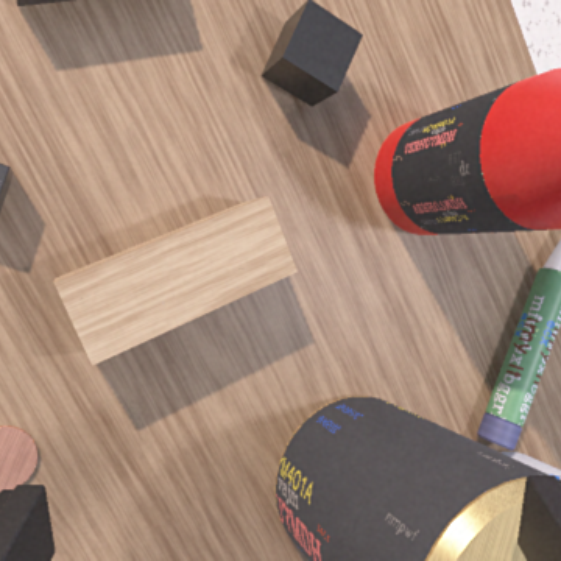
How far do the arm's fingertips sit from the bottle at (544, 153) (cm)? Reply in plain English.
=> Looks like 12.8 cm.
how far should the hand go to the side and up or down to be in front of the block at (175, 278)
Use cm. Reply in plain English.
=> Correction is 3.6 cm to the left and 2.8 cm up.
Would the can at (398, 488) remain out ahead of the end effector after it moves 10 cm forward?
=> No.
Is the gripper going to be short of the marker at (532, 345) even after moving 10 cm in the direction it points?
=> Yes.
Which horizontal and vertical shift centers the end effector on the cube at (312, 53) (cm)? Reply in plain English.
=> Shift 1.3 cm to the right and 10.3 cm up.
